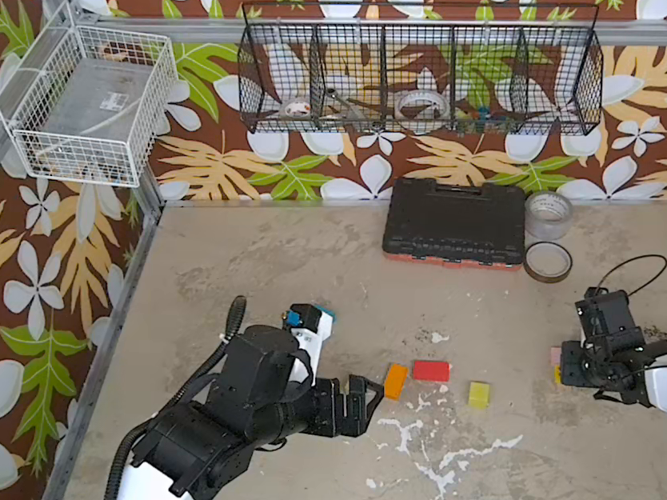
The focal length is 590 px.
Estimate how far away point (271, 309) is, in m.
1.067
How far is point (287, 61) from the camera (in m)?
0.976
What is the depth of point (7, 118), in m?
0.753
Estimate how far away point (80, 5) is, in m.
0.927
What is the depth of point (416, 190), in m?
1.194
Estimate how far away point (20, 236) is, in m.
0.837
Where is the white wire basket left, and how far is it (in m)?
(88, 102), 0.877 m
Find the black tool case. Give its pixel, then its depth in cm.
(428, 221), 114.9 cm
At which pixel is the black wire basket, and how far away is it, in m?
(336, 66), 0.991 m
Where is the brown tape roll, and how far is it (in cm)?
(545, 262), 112.0 cm
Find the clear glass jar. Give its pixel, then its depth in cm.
(546, 214), 120.2 cm
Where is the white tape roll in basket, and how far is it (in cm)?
(413, 102), 99.8 cm
